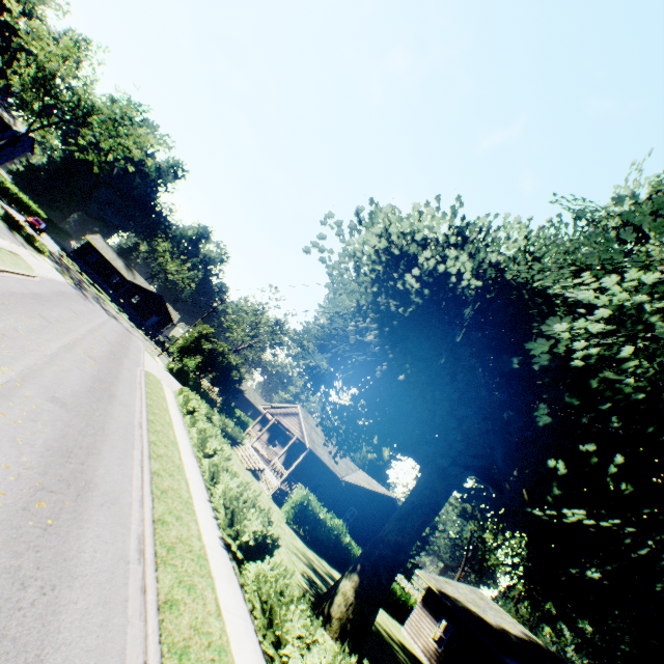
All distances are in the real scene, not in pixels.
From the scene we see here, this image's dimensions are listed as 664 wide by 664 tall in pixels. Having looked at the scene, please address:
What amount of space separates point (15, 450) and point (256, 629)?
263 inches

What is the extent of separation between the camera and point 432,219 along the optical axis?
426 inches

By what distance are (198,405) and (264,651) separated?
18368mm

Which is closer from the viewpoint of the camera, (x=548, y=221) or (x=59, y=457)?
(x=59, y=457)

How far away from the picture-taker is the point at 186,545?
8.55 m

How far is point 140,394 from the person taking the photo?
18453 mm

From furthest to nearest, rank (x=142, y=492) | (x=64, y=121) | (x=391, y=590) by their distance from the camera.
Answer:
(x=64, y=121), (x=391, y=590), (x=142, y=492)

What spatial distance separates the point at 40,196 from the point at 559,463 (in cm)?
9815

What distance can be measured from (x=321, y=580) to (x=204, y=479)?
832cm

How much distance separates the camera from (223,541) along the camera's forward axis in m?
10.7

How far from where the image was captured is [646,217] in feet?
25.8

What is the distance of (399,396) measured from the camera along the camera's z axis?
13312mm

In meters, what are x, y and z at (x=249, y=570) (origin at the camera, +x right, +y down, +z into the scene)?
(-2.47, 7.12, 9.93)

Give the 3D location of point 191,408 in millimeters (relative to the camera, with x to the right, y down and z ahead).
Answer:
(-9772, 5301, 23078)

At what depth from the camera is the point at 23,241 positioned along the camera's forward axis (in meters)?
30.3

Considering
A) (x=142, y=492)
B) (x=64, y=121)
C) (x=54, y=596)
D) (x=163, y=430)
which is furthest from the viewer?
(x=64, y=121)

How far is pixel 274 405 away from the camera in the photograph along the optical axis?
33.2 m

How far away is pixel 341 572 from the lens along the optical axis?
76.4 ft

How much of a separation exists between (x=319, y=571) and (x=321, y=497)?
993 centimetres

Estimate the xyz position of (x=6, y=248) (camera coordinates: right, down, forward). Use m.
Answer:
(-20.62, -5.29, 21.05)

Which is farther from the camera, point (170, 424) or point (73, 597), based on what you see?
point (170, 424)

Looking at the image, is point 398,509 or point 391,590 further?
point 391,590

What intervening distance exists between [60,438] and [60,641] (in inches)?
205
